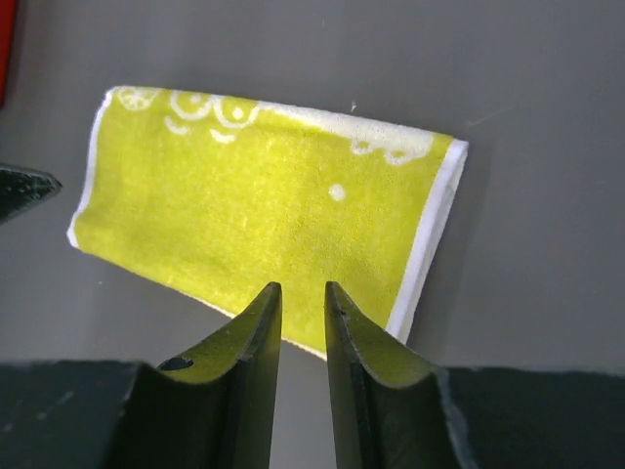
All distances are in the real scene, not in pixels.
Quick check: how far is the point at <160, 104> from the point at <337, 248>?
approximately 152 millimetres
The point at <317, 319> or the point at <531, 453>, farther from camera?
the point at <317, 319>
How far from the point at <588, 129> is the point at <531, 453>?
approximately 194 millimetres
